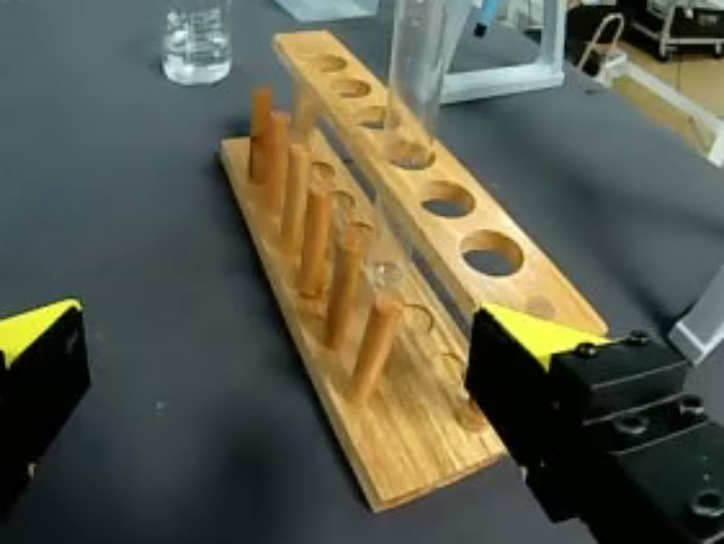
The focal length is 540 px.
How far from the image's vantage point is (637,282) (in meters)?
0.298

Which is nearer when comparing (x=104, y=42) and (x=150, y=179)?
(x=150, y=179)

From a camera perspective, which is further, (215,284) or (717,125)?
(717,125)

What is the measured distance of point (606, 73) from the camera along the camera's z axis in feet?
6.900

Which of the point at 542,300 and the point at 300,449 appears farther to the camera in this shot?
the point at 300,449

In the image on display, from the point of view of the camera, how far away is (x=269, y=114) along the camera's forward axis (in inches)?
10.47

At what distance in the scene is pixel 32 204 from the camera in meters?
0.282

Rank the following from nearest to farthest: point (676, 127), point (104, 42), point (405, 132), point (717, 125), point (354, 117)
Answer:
point (405, 132) < point (354, 117) < point (104, 42) < point (717, 125) < point (676, 127)

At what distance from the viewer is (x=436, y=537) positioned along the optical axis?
0.623 feet

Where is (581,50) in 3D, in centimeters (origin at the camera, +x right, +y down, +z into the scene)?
(71.4, -64.6, 151.8)

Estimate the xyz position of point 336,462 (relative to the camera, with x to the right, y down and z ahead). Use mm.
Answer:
(-8, 77, 209)

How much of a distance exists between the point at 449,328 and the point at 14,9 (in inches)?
24.35

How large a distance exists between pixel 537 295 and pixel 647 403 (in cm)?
9.4

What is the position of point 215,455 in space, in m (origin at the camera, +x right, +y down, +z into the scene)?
(-0.054, 0.075, 0.204)

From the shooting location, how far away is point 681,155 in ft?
1.343

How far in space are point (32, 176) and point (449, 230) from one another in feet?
0.886

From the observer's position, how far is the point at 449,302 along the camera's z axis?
0.916 feet

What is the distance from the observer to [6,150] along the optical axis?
0.315 m

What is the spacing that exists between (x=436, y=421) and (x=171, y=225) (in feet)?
0.589

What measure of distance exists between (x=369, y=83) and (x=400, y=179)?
0.078m

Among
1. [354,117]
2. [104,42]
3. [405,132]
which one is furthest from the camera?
[104,42]

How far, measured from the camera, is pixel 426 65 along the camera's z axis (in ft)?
0.595

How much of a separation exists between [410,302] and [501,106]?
0.252 m
